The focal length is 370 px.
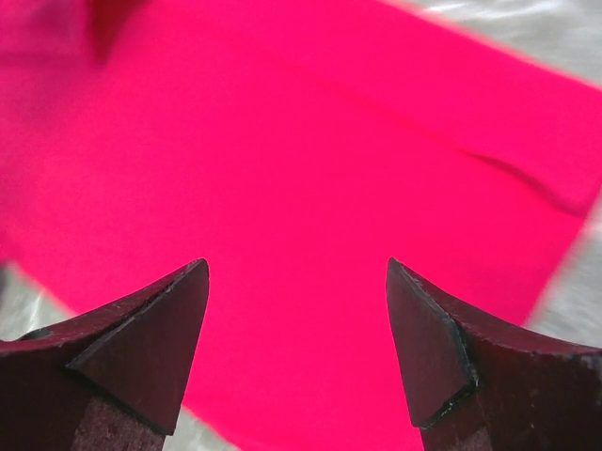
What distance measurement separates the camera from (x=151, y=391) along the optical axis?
0.319ft

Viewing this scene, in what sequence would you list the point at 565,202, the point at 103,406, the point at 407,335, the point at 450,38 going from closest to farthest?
the point at 103,406 < the point at 407,335 < the point at 565,202 < the point at 450,38

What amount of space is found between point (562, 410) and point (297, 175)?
10.40 inches

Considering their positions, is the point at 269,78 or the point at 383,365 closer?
the point at 383,365

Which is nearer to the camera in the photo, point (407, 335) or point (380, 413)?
point (407, 335)

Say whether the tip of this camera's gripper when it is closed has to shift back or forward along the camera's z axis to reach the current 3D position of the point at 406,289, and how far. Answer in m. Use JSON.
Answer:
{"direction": "back", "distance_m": 0.032}

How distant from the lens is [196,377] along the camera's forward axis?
31.5 cm

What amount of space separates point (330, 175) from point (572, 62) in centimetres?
19.3

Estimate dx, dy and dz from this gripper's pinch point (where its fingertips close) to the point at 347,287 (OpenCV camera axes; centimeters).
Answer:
(3.6, 3.1, 14.0)

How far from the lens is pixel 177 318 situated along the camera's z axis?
11.5 centimetres

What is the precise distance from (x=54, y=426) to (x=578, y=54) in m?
0.350

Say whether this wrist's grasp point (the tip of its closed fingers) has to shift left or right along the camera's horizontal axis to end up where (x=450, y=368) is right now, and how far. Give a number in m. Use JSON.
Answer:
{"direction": "right", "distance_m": 0.037}

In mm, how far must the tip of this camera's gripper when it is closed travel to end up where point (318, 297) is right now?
151

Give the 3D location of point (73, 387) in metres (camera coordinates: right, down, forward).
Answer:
(-0.042, 0.029, 0.066)

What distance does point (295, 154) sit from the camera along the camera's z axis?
0.303 m

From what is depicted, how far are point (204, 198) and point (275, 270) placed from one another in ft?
0.288

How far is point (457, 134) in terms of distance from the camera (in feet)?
0.891

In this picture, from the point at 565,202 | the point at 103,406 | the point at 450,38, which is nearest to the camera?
the point at 103,406

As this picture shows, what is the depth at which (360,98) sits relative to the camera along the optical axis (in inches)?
11.47

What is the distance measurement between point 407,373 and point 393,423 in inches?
7.69

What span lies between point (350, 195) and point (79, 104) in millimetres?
275

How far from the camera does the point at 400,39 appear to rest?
0.935ft

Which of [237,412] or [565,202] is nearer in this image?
[565,202]

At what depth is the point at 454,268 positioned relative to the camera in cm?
27.3

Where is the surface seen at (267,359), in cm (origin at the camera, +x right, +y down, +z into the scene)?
(-3.3, 11.1, 30.2)

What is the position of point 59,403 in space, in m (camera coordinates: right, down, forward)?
(-0.043, 0.031, 0.063)

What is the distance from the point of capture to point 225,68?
320mm
